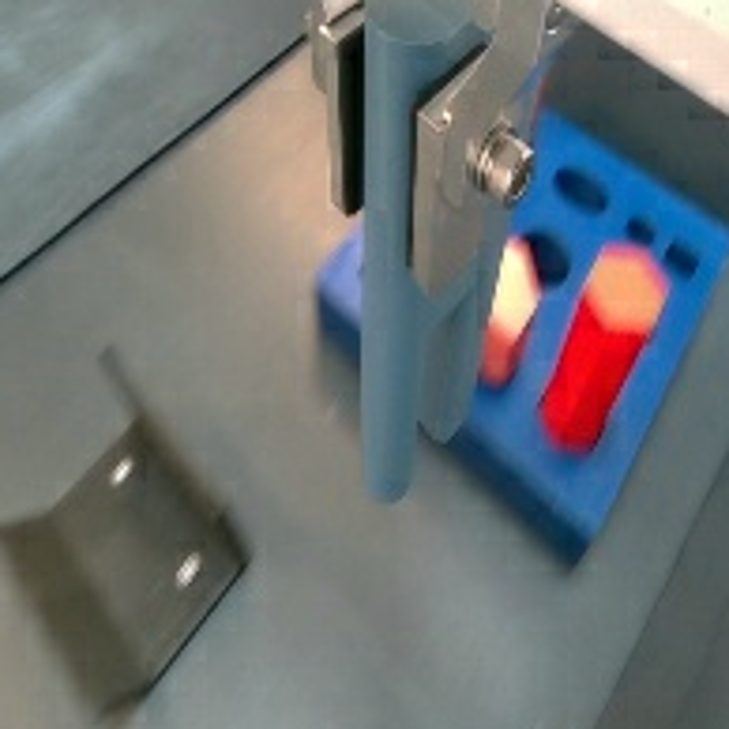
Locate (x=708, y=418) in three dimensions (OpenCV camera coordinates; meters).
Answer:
(0.256, 0.030, 0.430)

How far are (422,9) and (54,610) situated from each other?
34.9cm

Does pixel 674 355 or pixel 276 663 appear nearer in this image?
pixel 276 663

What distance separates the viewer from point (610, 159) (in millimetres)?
469

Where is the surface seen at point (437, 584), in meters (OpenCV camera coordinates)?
(0.048, 0.108, 0.387)

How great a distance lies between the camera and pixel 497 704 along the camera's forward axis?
1.175 feet

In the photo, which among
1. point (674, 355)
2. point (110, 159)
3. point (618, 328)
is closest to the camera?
point (618, 328)

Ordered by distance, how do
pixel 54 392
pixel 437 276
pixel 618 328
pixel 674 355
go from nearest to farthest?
pixel 437 276
pixel 618 328
pixel 674 355
pixel 54 392

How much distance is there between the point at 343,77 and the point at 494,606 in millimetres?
314

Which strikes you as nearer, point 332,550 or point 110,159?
point 332,550

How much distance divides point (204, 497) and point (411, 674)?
0.15 metres

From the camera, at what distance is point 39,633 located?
38.2cm

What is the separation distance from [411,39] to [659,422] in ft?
1.27

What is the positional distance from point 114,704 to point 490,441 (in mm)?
248

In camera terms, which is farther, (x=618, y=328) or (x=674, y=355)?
(x=674, y=355)

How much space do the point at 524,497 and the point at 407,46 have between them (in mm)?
301

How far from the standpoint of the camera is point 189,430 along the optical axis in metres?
0.44

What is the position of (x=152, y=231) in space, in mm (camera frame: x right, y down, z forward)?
(-186, -88, 513)

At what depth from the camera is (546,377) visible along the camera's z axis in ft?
1.28

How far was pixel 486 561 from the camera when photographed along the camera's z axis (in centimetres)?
39.3

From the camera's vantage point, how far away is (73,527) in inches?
15.77

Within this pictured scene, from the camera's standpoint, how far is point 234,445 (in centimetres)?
43.1

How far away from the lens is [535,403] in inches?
15.05
